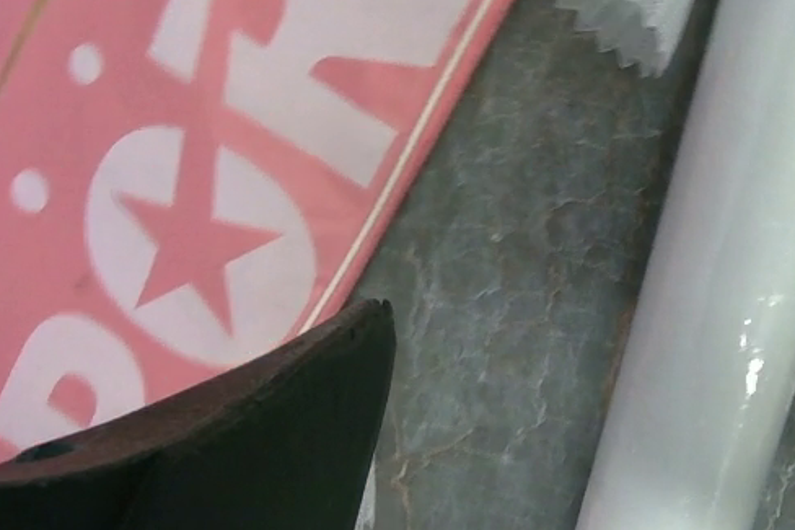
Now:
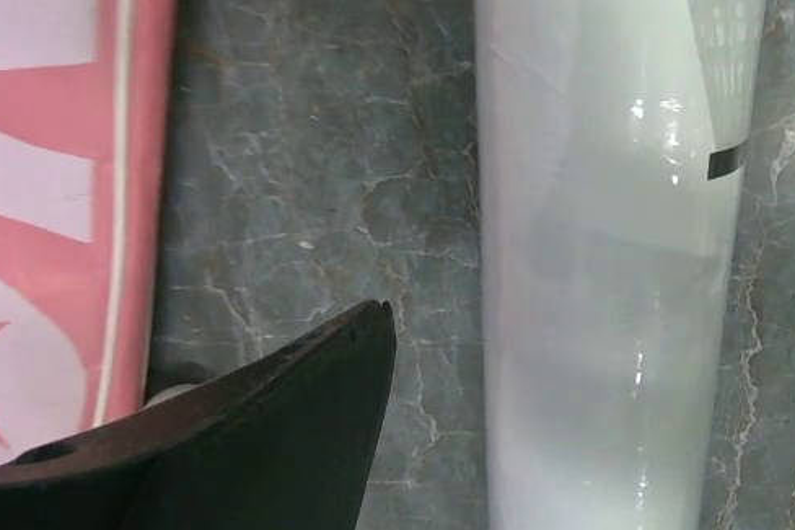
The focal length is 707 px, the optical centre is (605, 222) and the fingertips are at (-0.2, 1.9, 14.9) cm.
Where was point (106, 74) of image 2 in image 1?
[436, 76]
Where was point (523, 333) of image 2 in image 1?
[665, 327]
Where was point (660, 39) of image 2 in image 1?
out of view
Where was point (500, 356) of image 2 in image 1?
[643, 346]
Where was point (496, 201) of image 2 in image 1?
[674, 213]
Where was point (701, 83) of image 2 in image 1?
out of view
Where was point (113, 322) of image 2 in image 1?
[352, 253]
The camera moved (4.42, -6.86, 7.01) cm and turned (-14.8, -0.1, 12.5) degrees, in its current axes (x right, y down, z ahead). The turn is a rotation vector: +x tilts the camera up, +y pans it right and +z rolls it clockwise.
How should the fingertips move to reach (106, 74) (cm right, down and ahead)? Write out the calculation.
Match in image 1: (436, 76)
Lens distortion: small
With the camera's turn undone = (436, 76) rotated by (14.8, 0.1, -12.5) degrees = (372, -83)
Disparity in x = 372 - 106 = 266 px
Pixels from centre = 372 - 605 = -233 px
Depth = (focal length * move right - pixels from centre * move ahead) / disparity = (707 * 4.42 - (-233) * 7.01) / 266 = (3124.94 - (-1633.33)) / 266 = 4758.27 / 266 = 17.9 cm
Right of the camera ≈ -12.8 cm
Down from the camera ≈ -3.8 cm
Offset = (right, down, depth) - fingertips = (-12.8, -3.8, 17.9) - (-0.2, 1.9, 14.9) = (-12.6, -5.7, 3.0) cm
Between the fingers? no
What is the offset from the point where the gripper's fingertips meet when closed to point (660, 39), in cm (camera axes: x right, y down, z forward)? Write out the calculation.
Match in image 1: out of view, so can't triangulate
Depth ≈ 14.1 cm
Right of the camera = (x - centre x) * depth / focal length = (660 - 605) * 14.1 / 707 = 1.1 cm
Down from the camera = (y - centre y) * depth / focal length = (39 - 222) * 14.1 / 707 = -3.6 cm
Offset = (right, down, depth) - fingertips = (1.1, -3.6, 14.1) - (-0.2, 1.9, 14.9) = (1.3, -5.5, -0.8) cm
Between the fingers? no
